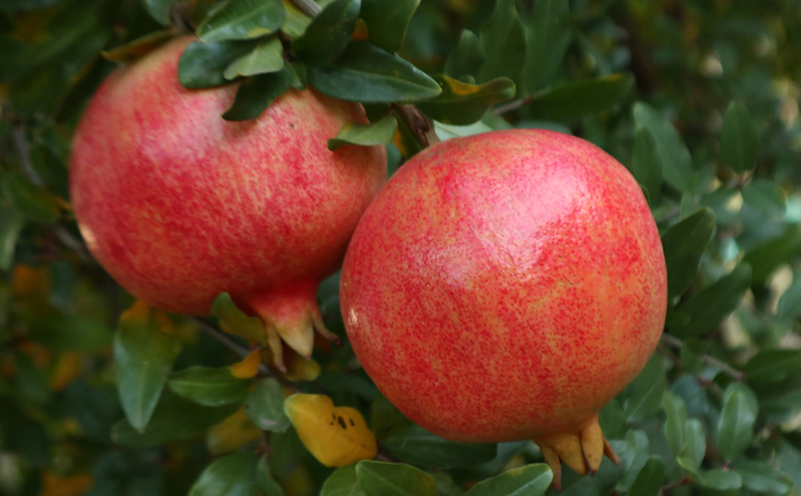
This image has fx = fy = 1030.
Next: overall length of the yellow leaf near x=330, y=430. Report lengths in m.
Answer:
About 0.031m
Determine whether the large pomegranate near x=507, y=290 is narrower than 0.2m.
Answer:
Yes
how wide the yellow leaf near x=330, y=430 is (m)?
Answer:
About 0.018m
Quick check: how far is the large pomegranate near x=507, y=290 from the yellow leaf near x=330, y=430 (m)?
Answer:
About 0.079m
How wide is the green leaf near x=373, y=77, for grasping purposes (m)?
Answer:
About 0.016m
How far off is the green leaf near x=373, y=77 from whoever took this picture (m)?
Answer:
About 0.300m
